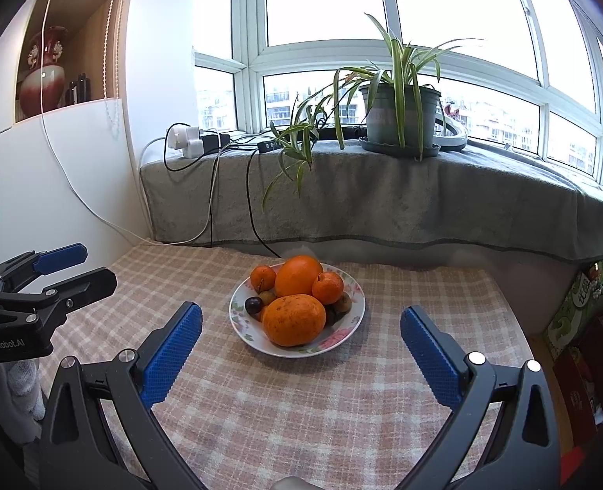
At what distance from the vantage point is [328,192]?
403 millimetres

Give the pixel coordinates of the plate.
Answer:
[355, 303]

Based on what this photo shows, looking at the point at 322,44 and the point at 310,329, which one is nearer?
the point at 310,329

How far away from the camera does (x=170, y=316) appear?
0.329 metres

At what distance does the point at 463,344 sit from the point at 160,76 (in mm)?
899

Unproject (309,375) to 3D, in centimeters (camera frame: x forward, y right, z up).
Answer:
(24.4, 0.9, -14.8)

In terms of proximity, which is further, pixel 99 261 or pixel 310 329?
pixel 99 261

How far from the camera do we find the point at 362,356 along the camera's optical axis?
26.0 cm

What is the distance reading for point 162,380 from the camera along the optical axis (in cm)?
6.5

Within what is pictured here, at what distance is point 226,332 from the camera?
305 mm

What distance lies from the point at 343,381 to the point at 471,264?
35.1 cm

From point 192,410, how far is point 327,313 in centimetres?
20.5

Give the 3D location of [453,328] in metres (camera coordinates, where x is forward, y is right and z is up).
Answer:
(0.272, 0.211, -0.117)

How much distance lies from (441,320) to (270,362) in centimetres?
23.9

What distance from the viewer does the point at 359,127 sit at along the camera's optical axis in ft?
1.557

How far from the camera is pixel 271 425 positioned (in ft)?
0.619

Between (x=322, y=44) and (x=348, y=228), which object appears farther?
(x=322, y=44)

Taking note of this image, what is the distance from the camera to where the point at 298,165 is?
391 millimetres
